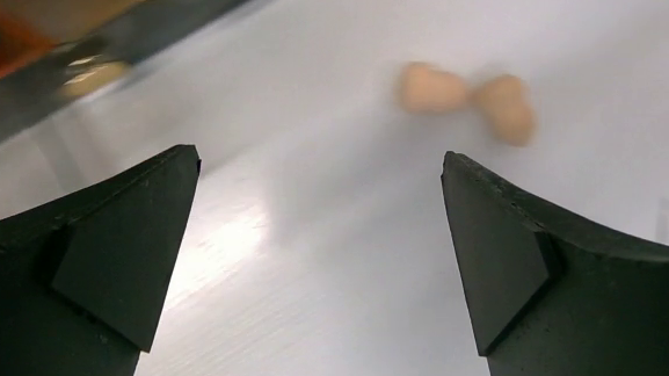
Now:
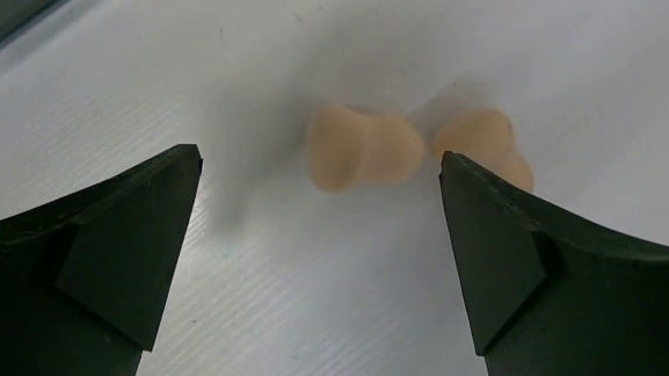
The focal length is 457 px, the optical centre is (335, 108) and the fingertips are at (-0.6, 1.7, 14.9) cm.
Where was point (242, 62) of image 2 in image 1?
[362, 38]
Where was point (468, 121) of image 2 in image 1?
[493, 82]
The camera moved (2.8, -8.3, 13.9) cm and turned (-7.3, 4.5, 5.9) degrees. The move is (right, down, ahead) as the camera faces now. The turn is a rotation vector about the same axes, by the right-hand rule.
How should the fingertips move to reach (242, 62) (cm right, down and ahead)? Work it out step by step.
Same point in image 1: (362, 38)
Lens distortion: small
Without the rotation = (362, 38) rotated by (7.3, -4.5, -5.9) degrees = (316, -24)
Disparity in y = -24 - 62 = -86 px
Pixels from centre = -24 - 108 = -132 px
Depth = (focal length · move down - pixels from centre · move ahead) / disparity = (457 · (-8.3) - (-132) · 13.9) / (-86) = (-3793.1 - (-1834.8)) / (-86) = -1958.3 / (-86) = 22.8 cm
Right of the camera = (x - centre x) · depth / focal length = (242 - 335) · 22.8 / 457 = -4.6 cm
Down from the camera = (y - centre y) · depth / focal length = (62 - 108) · 22.8 / 457 = -2.3 cm
Offset = (right, down, depth) - fingertips = (-4.6, -2.3, 22.8) - (-0.6, 1.7, 14.9) = (-4.0, -4.0, 7.9) cm
Between the fingers? no
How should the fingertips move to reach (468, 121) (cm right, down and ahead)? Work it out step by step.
Same point in image 1: (493, 82)
Lens distortion: small
Without the rotation = (493, 82) rotated by (7.3, -4.5, -5.9) degrees = (450, 10)
Disparity in y = 10 - 121 = -111 px
Pixels from centre = 10 - 108 = -98 px
Depth = (focal length · move down - pixels from centre · move ahead) / disparity = (457 · (-8.3) - (-98) · 13.9) / (-111) = (-3793.1 - (-1362.2)) / (-111) = -2430.9 / (-111) = 21.9 cm
Right of the camera = (x - centre x) · depth / focal length = (468 - 335) · 21.9 / 457 = 6.4 cm
Down from the camera = (y - centre y) · depth / focal length = (121 - 108) · 21.9 / 457 = 0.6 cm
Offset = (right, down, depth) - fingertips = (6.4, 0.6, 21.9) - (-0.6, 1.7, 14.9) = (7.0, -1.1, 7.0) cm
Between the fingers? no
